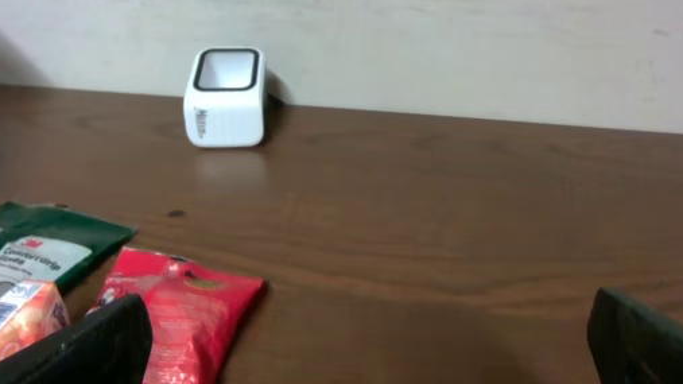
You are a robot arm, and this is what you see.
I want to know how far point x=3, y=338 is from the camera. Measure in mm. 239 mm.
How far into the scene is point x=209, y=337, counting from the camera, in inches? Estimated at 10 in.
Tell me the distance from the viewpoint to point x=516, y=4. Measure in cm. Its depth is about 51 cm.
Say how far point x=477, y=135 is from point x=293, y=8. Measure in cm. They're about 29 cm apart.
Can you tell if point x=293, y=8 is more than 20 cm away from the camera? yes
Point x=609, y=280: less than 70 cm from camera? yes
